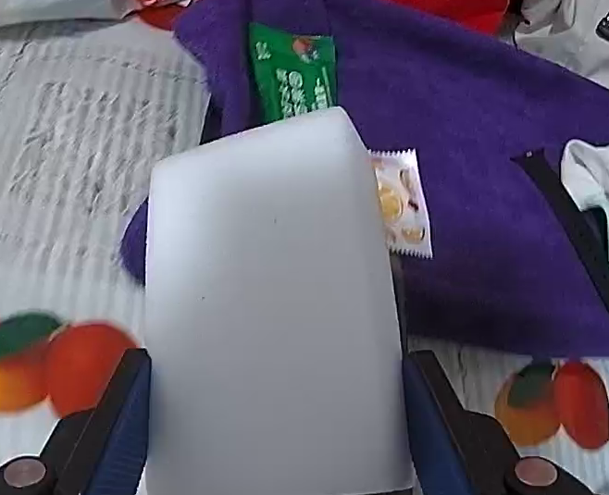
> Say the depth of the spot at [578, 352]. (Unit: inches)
About 11.2 inches
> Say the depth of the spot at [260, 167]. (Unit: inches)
About 4.7 inches
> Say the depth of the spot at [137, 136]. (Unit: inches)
About 11.0 inches
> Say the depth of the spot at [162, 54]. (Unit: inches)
About 12.3 inches
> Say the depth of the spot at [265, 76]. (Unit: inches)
About 12.2 inches
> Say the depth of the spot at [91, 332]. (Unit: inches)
About 8.8 inches
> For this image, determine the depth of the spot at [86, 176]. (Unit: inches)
About 10.2 inches
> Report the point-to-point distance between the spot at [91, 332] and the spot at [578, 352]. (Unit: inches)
About 9.8 inches
